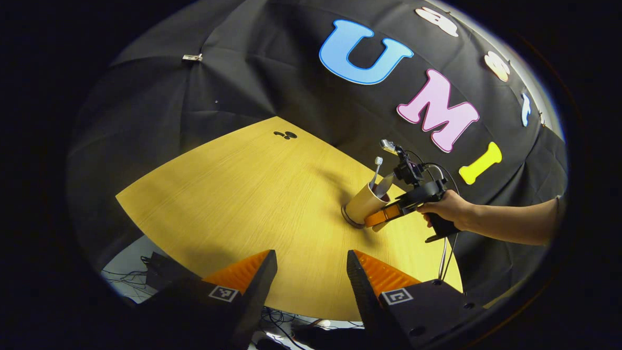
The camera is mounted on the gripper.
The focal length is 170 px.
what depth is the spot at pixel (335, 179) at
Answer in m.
0.547 m
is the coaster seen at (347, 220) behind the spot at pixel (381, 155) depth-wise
no
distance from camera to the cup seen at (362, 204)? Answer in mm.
381 mm
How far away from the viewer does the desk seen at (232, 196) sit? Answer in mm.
293 mm
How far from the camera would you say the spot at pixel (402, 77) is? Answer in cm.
48.3 cm
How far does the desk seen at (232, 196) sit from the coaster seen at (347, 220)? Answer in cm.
28.0 cm
